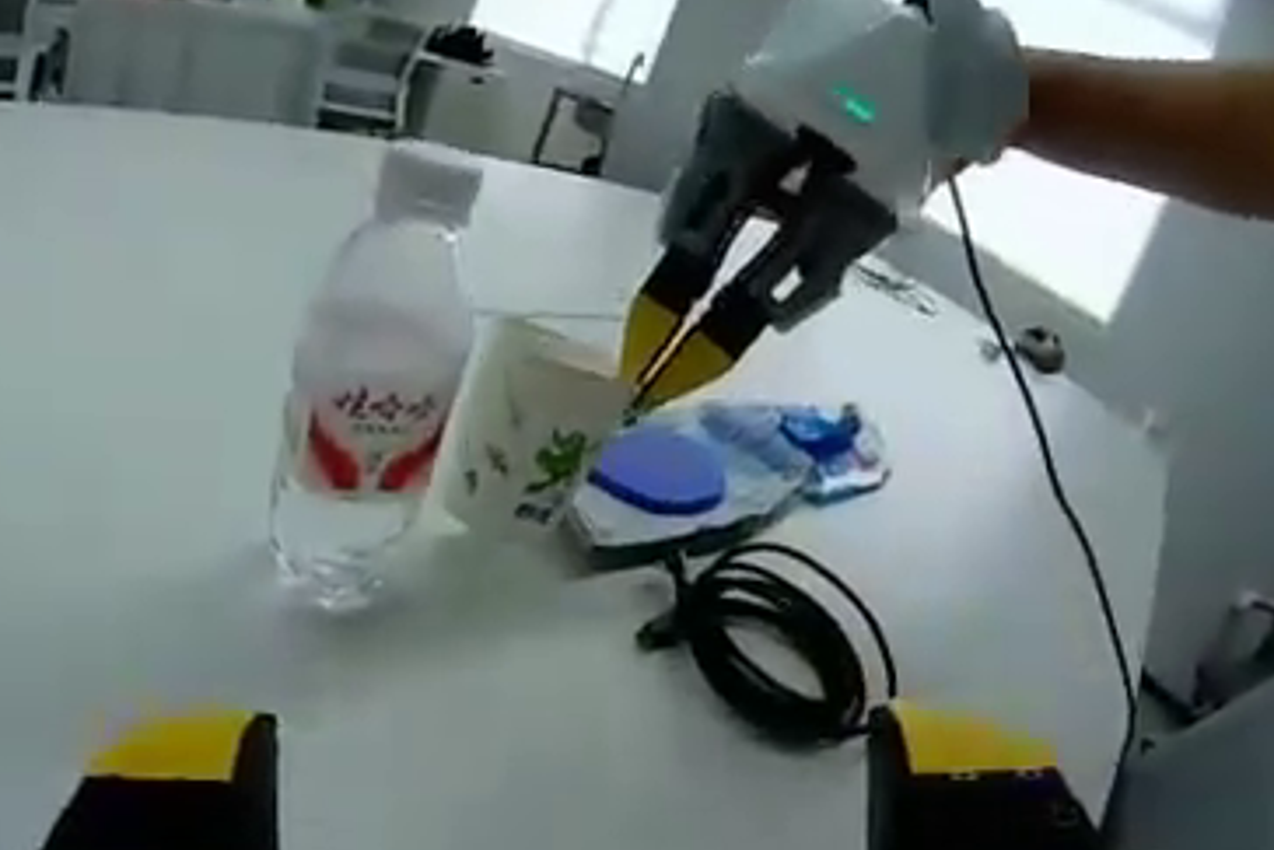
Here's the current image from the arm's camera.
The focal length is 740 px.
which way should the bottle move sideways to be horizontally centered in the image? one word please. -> right
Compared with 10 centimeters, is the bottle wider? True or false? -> False
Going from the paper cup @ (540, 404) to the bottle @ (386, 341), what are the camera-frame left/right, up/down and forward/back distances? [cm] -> left 4.5 / up 2.0 / back 5.8
